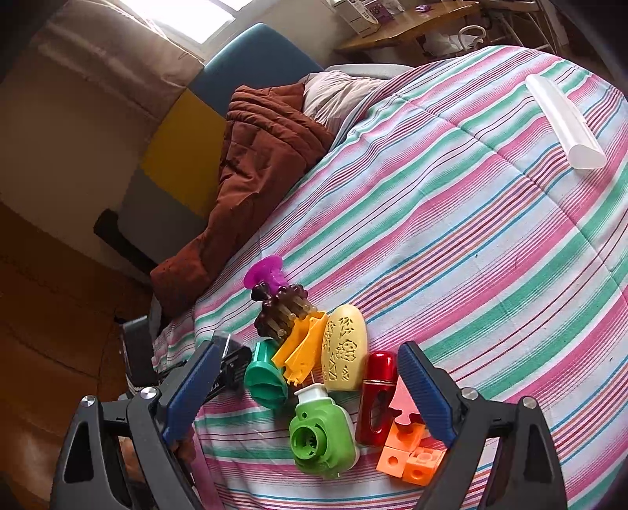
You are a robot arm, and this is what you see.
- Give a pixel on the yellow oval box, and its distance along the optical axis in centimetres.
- [344, 353], 17.6 centimeters
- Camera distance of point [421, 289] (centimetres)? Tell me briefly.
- Around 18.0 centimeters.
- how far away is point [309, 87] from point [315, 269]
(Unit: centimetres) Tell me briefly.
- Somewhere around 51.3 centimeters.
